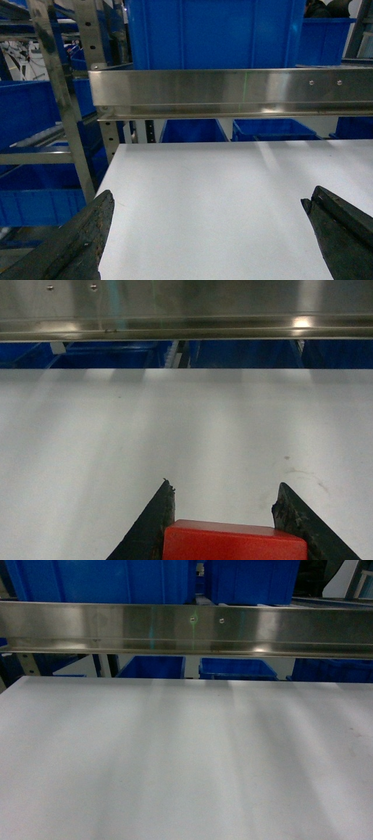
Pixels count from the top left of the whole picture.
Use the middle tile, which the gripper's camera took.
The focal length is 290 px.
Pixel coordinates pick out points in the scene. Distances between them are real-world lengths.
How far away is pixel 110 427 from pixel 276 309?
272mm

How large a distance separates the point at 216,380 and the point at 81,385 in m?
0.225

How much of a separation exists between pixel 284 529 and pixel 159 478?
277 millimetres

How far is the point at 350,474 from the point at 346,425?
0.259ft

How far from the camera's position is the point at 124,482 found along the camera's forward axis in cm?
35.5

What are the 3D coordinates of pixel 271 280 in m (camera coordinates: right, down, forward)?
(0.098, -0.162, 0.336)

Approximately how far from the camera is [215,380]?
1.527 feet

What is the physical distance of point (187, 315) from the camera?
1.243 feet

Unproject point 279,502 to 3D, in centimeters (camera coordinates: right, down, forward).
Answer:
(3.1, 2.8, 9.5)

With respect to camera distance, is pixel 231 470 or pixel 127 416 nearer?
pixel 231 470

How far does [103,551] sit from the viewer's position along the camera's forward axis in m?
0.303

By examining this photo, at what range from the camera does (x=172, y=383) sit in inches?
18.51

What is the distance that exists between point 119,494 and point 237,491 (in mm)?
139

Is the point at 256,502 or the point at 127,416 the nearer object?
the point at 256,502

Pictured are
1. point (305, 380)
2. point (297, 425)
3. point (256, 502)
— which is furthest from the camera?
point (305, 380)

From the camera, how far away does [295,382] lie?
1.463 feet

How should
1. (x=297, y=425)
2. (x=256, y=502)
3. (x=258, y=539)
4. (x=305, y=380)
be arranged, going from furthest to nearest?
(x=305, y=380) > (x=297, y=425) > (x=256, y=502) > (x=258, y=539)

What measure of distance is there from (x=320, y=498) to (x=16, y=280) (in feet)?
1.477

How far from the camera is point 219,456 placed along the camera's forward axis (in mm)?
368

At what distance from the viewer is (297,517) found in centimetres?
7.8

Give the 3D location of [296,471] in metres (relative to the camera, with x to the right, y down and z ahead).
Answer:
(0.132, 0.063, 0.342)

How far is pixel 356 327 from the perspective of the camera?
0.365 meters

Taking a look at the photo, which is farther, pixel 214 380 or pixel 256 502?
pixel 214 380
